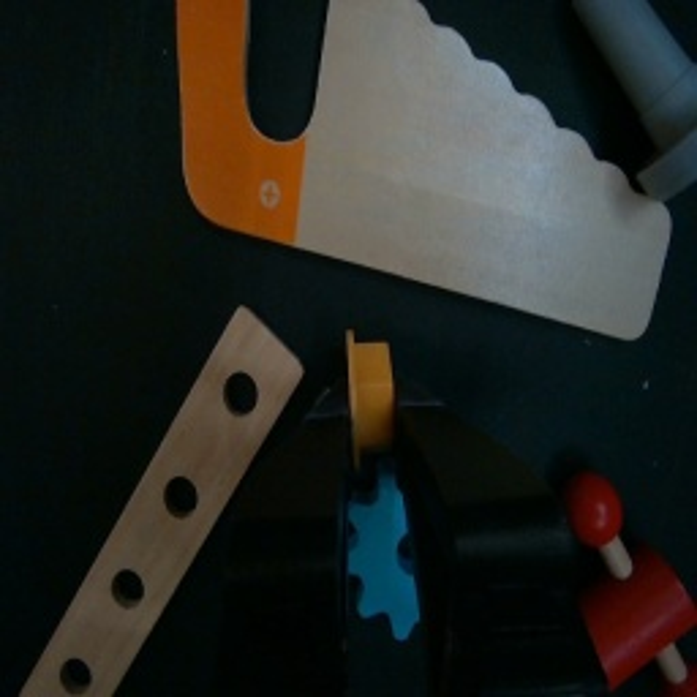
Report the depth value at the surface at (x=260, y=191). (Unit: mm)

132 mm.

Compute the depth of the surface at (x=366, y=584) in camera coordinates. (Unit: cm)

15.7 cm.

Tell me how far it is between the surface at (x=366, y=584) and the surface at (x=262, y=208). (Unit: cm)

10.6 cm.

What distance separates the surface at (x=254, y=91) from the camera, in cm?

13.2 cm.

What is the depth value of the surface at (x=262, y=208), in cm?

13.3 cm.

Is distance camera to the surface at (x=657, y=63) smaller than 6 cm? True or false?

False.

